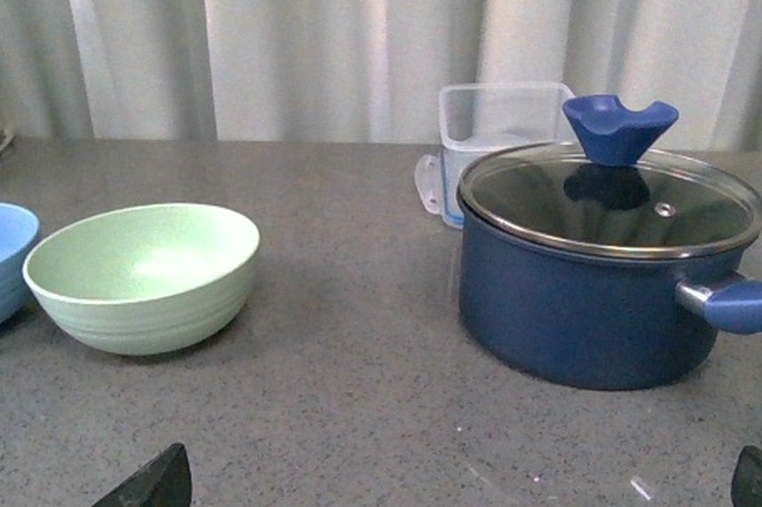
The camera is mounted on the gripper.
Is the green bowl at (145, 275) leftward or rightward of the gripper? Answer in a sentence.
Compared with the jaws, the green bowl at (145, 275) is off to the left.
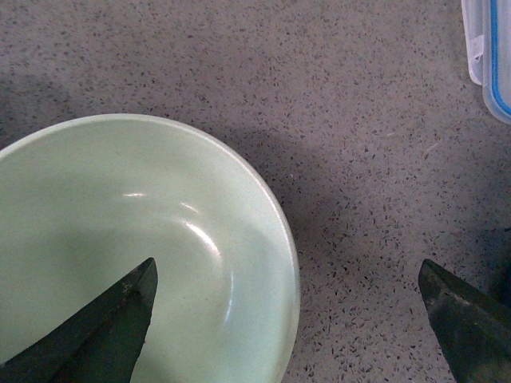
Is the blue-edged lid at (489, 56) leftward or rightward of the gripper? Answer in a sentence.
Compared with the jaws, the blue-edged lid at (489, 56) is off to the right.
